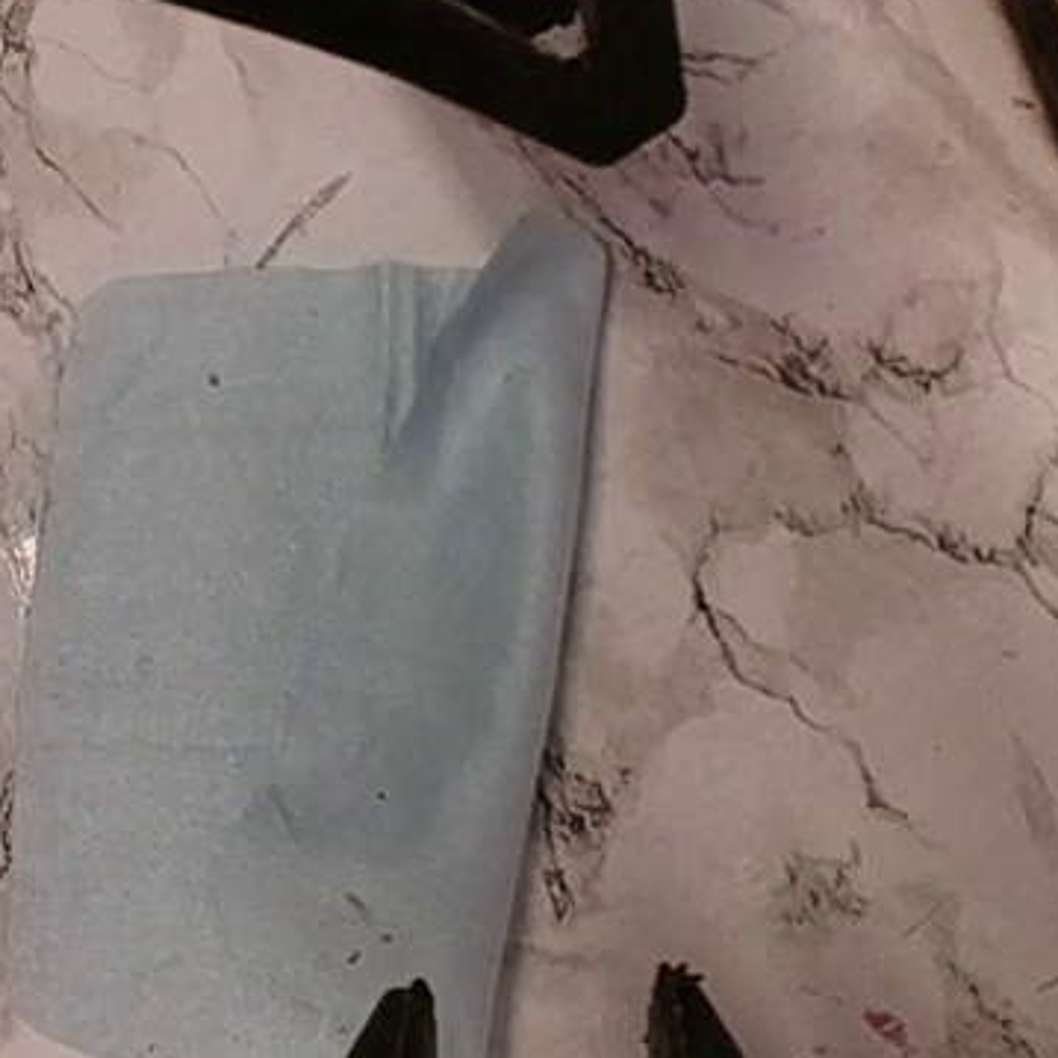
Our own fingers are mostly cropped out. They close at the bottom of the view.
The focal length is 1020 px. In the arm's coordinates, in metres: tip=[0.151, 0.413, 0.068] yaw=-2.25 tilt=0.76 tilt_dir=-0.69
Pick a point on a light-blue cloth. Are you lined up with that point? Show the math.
Light-blue cloth: pixel (322, 467)
Where the gripper would land if lowered straight down: (535, 963)
Gap right in the image ≈ -0.036 m
Gap up in the image ≈ 0.081 m
Image right, in the arm's axes = (cos(yaw), sin(yaw)) = (cos(-2.25), sin(-2.25)) = (-0.628, -0.778)
Image up, in the arm's axes = (-sin(yaw), cos(yaw)) = (0.778, -0.628)
Move = gap right × image right + gap up × image up = -0.036 × (-0.628, -0.778) + 0.081 × (0.778, -0.628) = (0.086, -0.023) m
New position = tip + move = (0.151, 0.413) + (0.086, -0.023) = (0.237, 0.390) m
Length of the move = √(0.086² + (-0.023)²) = 0.089 m
Lined up (within 0.02 m)? 0.089 ≥ 0.02, so no
